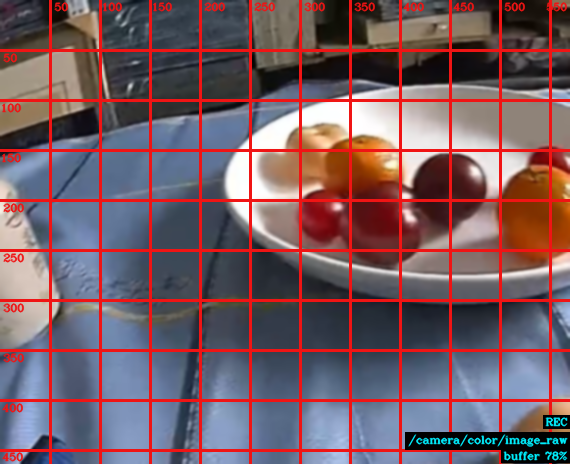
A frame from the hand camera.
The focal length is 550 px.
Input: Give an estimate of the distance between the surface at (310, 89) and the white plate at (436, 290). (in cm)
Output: Roughly 38 cm
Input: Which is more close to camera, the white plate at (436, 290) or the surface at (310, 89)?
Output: The white plate at (436, 290)
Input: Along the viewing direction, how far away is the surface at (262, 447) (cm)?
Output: Roughly 19 cm
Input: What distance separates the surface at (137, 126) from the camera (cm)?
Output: Roughly 57 cm
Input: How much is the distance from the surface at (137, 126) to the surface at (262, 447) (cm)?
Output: Roughly 44 cm
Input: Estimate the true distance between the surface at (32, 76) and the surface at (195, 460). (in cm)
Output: Roughly 130 cm
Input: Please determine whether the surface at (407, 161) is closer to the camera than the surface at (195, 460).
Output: No
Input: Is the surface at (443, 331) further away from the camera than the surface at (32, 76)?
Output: No
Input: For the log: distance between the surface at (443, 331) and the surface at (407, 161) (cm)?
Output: Roughly 17 cm
